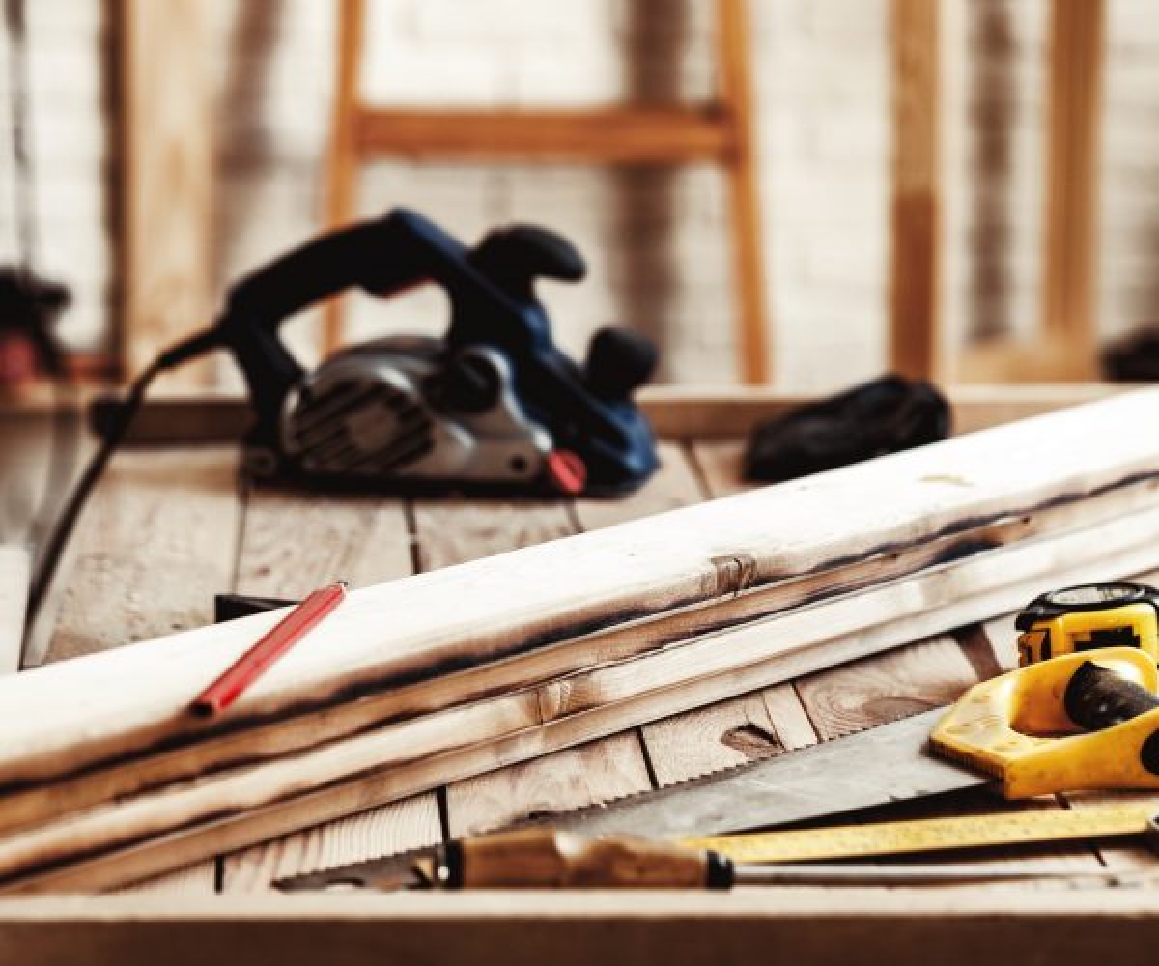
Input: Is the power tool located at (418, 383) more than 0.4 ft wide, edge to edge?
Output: yep
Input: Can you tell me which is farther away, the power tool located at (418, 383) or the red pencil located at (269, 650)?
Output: power tool
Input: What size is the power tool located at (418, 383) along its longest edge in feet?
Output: 1.1
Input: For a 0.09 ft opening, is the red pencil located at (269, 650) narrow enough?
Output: yep
